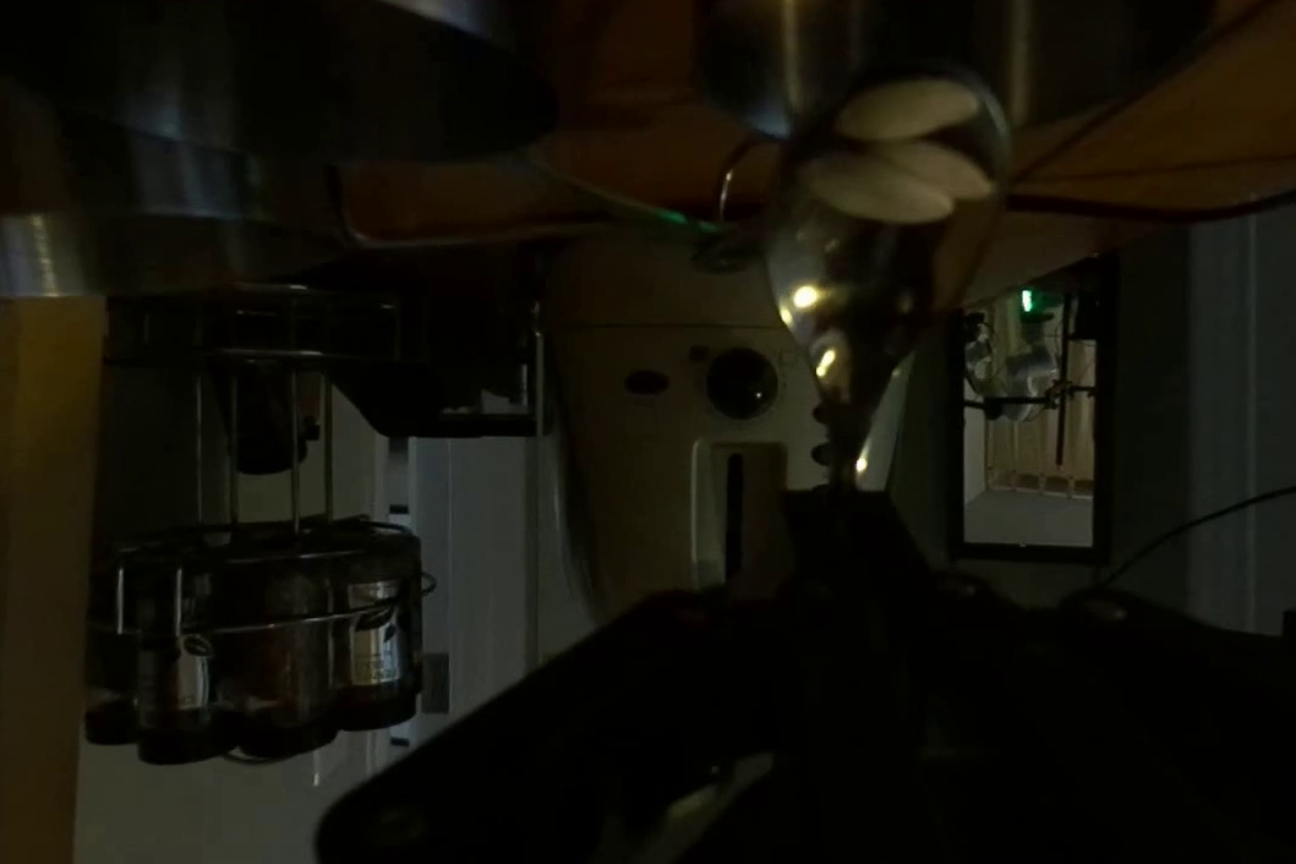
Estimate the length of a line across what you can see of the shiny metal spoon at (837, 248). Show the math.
Actual size ≈ 3.2 cm
Edge pixels: (768, 214), (953, 305)
Size in pixels = √((953 - 768)² + (305 - 214)²) = 206 px
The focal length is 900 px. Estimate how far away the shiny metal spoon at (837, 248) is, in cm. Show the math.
Distance from the camera = focal length × actual size / size in pixels = 900 × 3.2 / 206 = 14.0 cm
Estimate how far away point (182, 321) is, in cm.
49.1
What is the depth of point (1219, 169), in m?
0.253
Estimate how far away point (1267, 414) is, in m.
1.967
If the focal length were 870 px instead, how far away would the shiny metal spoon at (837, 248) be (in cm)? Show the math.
Distance from the camera = focal length × actual size / size in pixels = 870 × 3.2 / 206 = 13.5 cm
